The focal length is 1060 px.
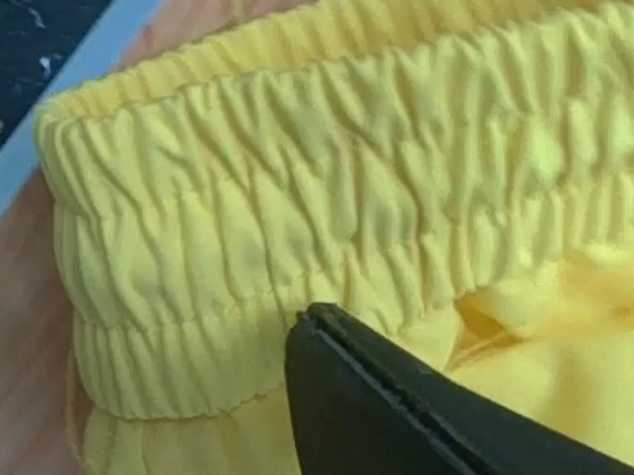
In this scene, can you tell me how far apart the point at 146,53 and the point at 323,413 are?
7.5cm

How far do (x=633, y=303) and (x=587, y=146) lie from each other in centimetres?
3.8

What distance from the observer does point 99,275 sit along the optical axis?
144 millimetres

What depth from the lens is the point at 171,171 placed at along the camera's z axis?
5.61 inches

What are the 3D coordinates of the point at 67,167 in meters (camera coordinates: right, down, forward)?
(-0.034, -0.009, 0.141)

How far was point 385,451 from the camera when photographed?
0.112 metres

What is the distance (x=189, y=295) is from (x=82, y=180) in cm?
2.1

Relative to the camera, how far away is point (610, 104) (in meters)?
0.157

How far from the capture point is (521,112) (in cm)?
15.3

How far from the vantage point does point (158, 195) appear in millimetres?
142

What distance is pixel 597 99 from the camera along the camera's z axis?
6.14 inches

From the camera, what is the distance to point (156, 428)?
0.154m

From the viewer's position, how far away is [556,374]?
0.180 metres

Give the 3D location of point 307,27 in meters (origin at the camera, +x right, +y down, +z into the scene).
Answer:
(-0.002, -0.033, 0.168)

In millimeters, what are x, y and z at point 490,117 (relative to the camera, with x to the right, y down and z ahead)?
(22, -16, 152)
